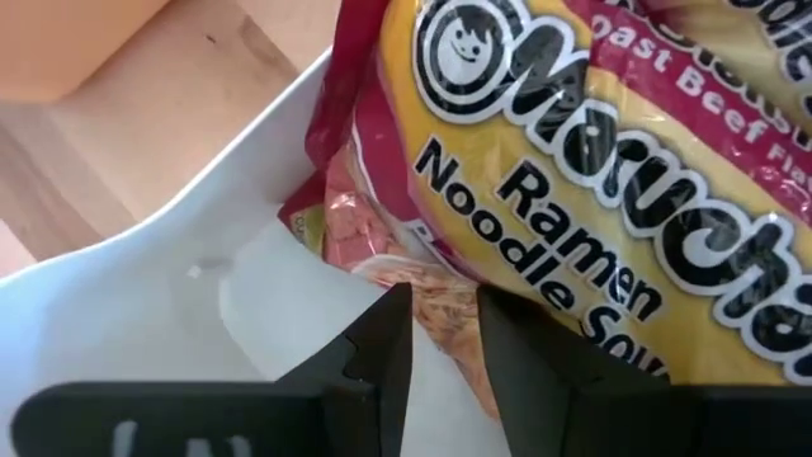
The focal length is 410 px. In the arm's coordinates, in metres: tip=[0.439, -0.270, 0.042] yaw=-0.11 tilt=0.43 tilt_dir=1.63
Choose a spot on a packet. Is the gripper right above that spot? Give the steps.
Packet: pixel (562, 105)
Going straight down, the gripper lands at: (449, 290)
Offset right in the image ≈ 0.017 m
Offset up in the image ≈ 0.036 m
Image right, in the arm's axes = (cos(yaw), sin(yaw)) = (cos(-0.11), sin(-0.11)) = (0.994, -0.110)
Image up, in the arm's axes = (-sin(yaw), cos(yaw)) = (0.110, 0.994)
Move = offset right × image right + offset up × image up = 0.017 × (0.994, -0.110) + 0.036 × (0.110, 0.994) = (0.021, 0.034) m
New position = tip + move = (0.439, -0.270) + (0.021, 0.034) = (0.460, -0.236) m
Length of the move = √(0.021² + 0.034²) = 0.040 m
Lined up (within 0.02 m)? 0.040 ≥ 0.02, so no
